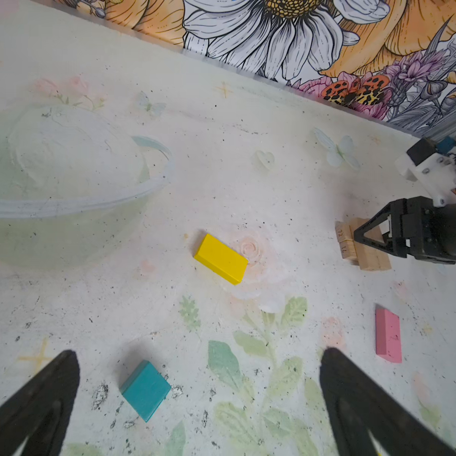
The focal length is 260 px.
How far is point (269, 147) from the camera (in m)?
0.430
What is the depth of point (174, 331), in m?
0.268
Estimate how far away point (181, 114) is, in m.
0.386
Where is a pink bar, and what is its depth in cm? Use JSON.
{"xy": [388, 335], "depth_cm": 35.3}
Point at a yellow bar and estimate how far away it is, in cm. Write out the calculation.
Location: (221, 258)
Edges: (199, 244), (244, 274)
Apparent span = sqrt((244 - 199)^2 + (274 - 244)^2) = 54 px
Physical span ≈ 6.4 cm
Depth = focal length * physical span / apparent span = 260 * 6.4 / 54 = 30.8 cm
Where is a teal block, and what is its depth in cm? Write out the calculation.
Location: (146, 390)
Edges: (129, 377), (161, 402)
Apparent span = sqrt((161 - 129)^2 + (402 - 377)^2) = 41 px
Physical span ≈ 3.3 cm
Depth = focal length * physical span / apparent span = 260 * 3.3 / 41 = 20.9 cm
